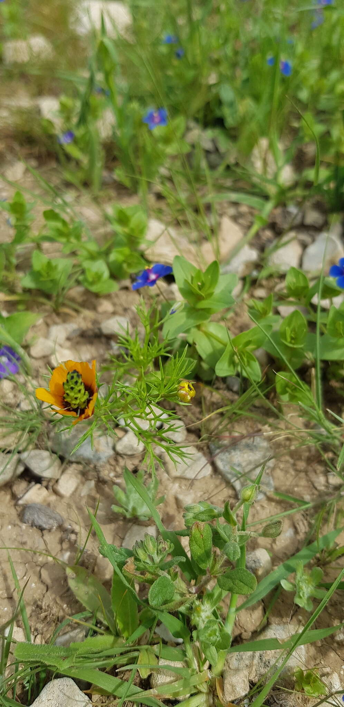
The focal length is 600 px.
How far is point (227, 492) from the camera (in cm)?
26.8
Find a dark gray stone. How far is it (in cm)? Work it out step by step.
Pixel: (41, 517)
Opposite edges: (22, 512), (63, 522)
Apparent size = √((63 - 22)² + (522 - 512)²) = 42 px
Physical size ≈ 1.8 cm
Distance from the camera = focal length · physical size / apparent size = 600 · 1.8 / 42 = 25.7 cm
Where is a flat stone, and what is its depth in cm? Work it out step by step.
Pixel: (244, 462)
Opposite edges: (210, 450), (269, 472)
Apparent size = √((269 - 210)² + (472 - 450)²) = 63 px
Physical size ≈ 2.9 cm
Distance from the camera = focal length · physical size / apparent size = 600 · 2.9 / 63 = 27.6 cm
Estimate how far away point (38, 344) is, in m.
0.309
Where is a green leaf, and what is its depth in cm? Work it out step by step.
Pixel: (124, 608)
Opposite edges: (114, 572), (130, 635)
Apparent size = √((130 - 114)² + (635 - 572)²) = 65 px
Physical size ≈ 2.4 cm
Distance from the camera = focal length · physical size / apparent size = 600 · 2.4 / 65 = 22.2 cm
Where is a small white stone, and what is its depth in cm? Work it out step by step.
Pixel: (188, 465)
Opposite edges: (165, 466), (209, 464)
Apparent size = √((209 - 165)² + (466 - 464)²) = 44 px
Physical size ≈ 2.0 cm
Distance from the camera = focal length · physical size / apparent size = 600 · 2.0 / 44 = 27.3 cm
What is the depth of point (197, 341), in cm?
28.4
